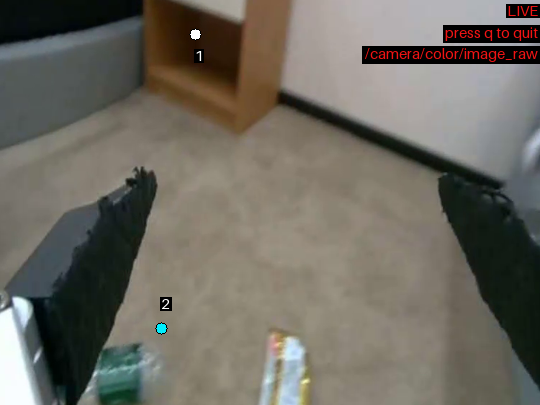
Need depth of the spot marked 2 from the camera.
62.2 cm.
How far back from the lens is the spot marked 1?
141.6 cm.
